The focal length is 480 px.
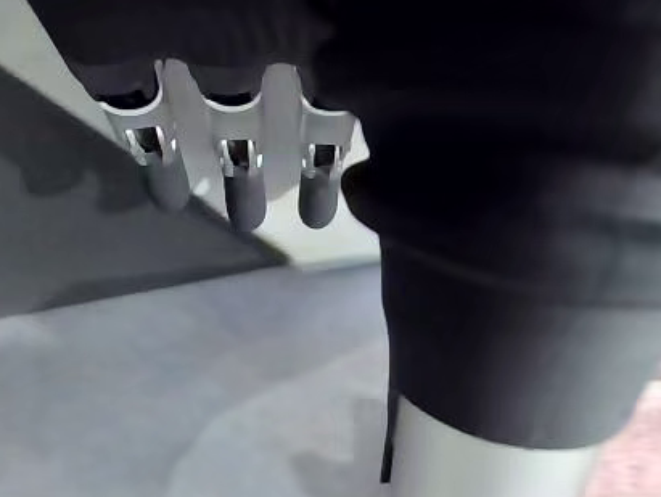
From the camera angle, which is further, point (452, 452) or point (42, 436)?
point (42, 436)

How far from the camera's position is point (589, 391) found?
72 millimetres

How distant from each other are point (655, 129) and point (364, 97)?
3.5 centimetres

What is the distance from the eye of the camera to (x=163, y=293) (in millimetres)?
321

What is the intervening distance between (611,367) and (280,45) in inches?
2.70

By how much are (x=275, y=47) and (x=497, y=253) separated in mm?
45

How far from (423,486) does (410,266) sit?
0.05 m

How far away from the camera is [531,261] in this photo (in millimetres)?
61

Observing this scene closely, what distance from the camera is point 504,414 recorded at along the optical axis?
0.08m

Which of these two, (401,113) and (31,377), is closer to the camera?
(401,113)

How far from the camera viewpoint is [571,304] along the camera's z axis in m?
0.06

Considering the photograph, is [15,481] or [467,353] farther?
[15,481]

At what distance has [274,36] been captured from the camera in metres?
0.07

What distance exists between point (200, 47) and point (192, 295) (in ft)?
0.81

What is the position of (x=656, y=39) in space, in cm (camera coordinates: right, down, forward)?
(3.2, -2.0, 4.9)

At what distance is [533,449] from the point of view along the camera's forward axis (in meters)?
0.08

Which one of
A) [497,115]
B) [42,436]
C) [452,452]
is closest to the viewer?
[497,115]

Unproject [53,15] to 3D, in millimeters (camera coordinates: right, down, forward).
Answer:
(-39, -33, 73)

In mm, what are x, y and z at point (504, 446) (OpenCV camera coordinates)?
(30, 34, 81)

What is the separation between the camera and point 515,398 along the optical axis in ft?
0.24

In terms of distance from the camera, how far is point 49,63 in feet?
0.42

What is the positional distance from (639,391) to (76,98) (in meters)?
0.15

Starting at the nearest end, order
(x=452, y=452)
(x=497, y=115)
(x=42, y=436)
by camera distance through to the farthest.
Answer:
(x=497, y=115)
(x=452, y=452)
(x=42, y=436)
